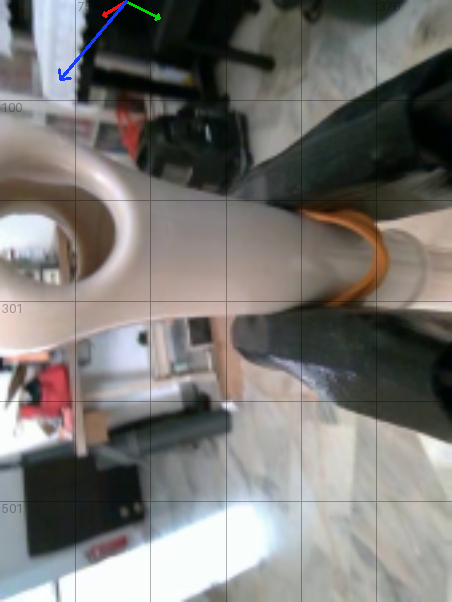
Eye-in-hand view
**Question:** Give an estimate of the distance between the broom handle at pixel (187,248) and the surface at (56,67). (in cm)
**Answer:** Approx. 147.4 cm

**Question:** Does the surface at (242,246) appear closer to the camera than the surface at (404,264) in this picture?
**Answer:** Yes

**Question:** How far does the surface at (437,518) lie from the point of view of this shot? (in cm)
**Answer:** Approx. 91.7 cm

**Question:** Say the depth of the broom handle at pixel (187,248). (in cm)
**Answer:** Approx. 5.8 cm

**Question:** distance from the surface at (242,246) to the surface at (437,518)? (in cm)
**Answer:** Approx. 113.1 cm

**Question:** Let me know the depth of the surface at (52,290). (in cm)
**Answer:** Approx. 6.1 cm

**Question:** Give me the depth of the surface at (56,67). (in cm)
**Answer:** Approx. 122.3 cm

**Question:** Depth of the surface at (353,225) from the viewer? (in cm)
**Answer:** Approx. 7.6 cm

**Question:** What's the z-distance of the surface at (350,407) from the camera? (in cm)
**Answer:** Approx. 6.4 cm

